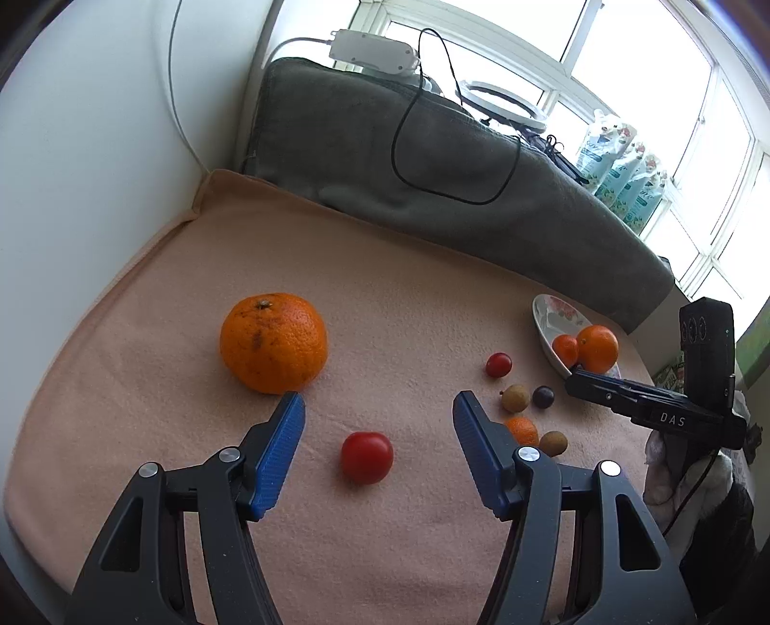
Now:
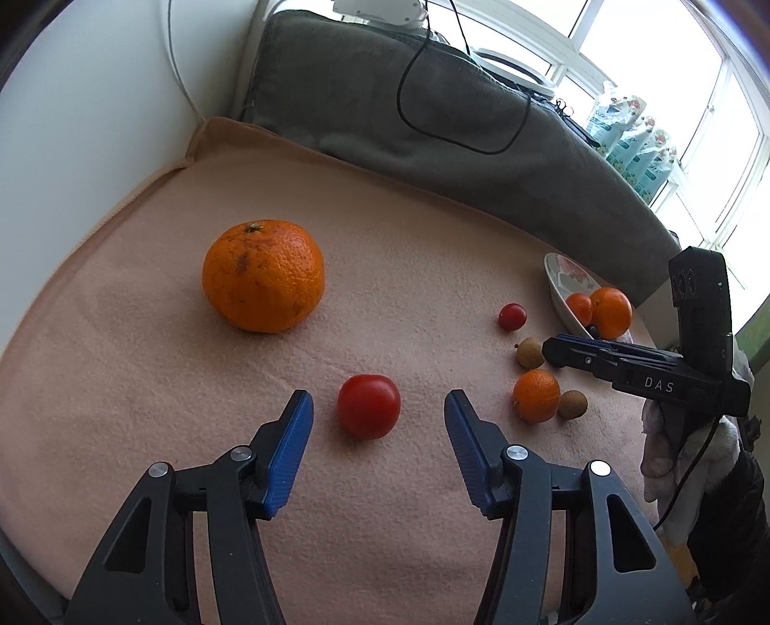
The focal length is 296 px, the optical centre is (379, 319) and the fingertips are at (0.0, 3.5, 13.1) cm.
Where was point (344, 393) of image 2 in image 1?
[346, 446]
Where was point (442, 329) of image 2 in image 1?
[432, 382]
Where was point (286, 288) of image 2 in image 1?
[295, 361]
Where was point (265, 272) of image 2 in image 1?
[277, 349]
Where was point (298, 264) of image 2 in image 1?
[304, 339]
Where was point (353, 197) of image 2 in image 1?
[352, 251]
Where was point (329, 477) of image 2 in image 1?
[336, 515]
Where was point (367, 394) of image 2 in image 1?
[365, 449]
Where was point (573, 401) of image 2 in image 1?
[553, 441]
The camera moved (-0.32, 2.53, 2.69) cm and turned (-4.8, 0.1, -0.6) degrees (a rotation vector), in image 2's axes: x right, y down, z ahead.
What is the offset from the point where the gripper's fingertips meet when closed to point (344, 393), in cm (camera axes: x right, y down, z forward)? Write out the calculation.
In image 1: (346, 446)
Lens distortion: too large to triangulate
Depth by eye ~ 13.8 cm
Right of the camera = (x - centre x) * depth / focal length = (344 - 379) * 13.8 / 296 = -1.6 cm
Down from the camera = (y - centre y) * depth / focal length = (393 - 319) * 13.8 / 296 = 3.5 cm
From the fingertips = (right, down, depth) - fingertips = (-1.6, 3.5, 13.8) - (0.0, 3.5, 13.1) = (-1.6, 0.0, 0.7) cm
Between the fingers? maybe
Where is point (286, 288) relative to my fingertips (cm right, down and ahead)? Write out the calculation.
In image 1: (295, 361)
Lens distortion: small
With the camera's turn undone = (295, 361) rotated by (4.8, -0.1, 0.6) degrees = (295, 335)
Disparity in y = 335 - 288 = 47 px
Pixels from centre = 335 - 319 = 16 px
Depth = (focal length * move down - pixels from centre * move ahead) / disparity = (296 * 2.53 - 16 * 2.69) / 47 = (748.88 - 43.04) / 47 = 705.84 / 47 = 15.0 cm
Right of the camera ~ -4.9 cm
Down from the camera ~ -1.6 cm
From the fingertips = (right, down, depth) - fingertips = (-4.9, -1.6, 15.0) - (0.0, 3.5, 13.1) = (-4.9, -5.1, 1.9) cm
Between the fingers? no
